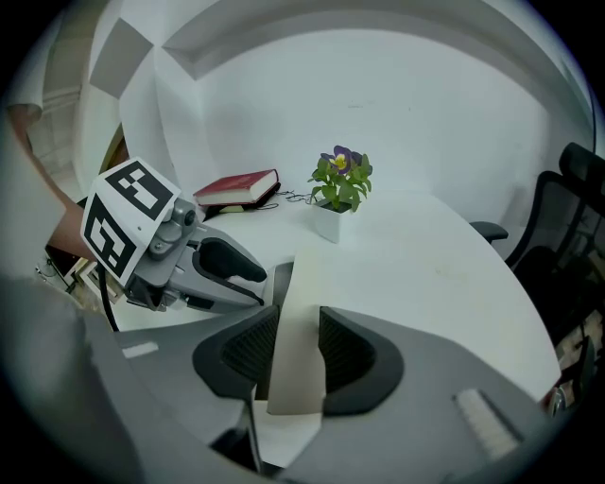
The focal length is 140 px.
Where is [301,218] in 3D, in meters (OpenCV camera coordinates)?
(-0.001, -0.051, 0.356)

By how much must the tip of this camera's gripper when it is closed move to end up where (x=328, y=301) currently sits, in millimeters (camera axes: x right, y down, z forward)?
(41, 24, 61)

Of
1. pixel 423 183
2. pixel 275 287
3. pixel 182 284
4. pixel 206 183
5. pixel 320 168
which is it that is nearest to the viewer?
pixel 182 284

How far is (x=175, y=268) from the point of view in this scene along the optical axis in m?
0.098

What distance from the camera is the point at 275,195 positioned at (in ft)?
1.735

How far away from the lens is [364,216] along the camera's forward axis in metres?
0.319

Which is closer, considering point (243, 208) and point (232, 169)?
point (243, 208)

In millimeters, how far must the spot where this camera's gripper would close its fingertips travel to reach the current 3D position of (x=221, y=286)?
73

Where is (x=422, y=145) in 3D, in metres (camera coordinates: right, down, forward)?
(0.384, -0.299, 0.322)

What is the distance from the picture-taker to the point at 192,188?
1.431 ft

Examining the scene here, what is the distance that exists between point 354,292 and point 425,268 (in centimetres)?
12.3

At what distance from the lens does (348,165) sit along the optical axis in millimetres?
174

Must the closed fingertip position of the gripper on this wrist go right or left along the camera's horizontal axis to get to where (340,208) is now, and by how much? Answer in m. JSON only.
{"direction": "right", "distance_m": 0.075}

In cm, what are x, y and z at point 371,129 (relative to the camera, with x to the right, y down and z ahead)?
(21.5, -33.5, 34.4)

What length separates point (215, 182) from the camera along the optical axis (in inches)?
19.58

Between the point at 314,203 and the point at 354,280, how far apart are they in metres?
0.145

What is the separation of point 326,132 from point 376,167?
197mm

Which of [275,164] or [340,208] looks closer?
[340,208]

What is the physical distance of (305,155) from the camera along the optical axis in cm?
44.0

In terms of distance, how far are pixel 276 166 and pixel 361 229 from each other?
0.382m

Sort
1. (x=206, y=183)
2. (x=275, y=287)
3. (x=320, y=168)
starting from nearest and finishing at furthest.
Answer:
(x=275, y=287), (x=320, y=168), (x=206, y=183)

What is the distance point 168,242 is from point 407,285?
0.272 metres

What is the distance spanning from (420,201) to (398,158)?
15.7cm

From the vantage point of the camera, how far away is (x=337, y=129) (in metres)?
0.369

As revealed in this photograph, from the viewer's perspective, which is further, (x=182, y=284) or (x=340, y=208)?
(x=340, y=208)

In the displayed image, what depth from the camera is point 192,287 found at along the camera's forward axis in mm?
101

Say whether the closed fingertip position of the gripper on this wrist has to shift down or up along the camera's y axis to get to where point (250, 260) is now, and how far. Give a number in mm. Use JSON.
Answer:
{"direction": "up", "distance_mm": 24}
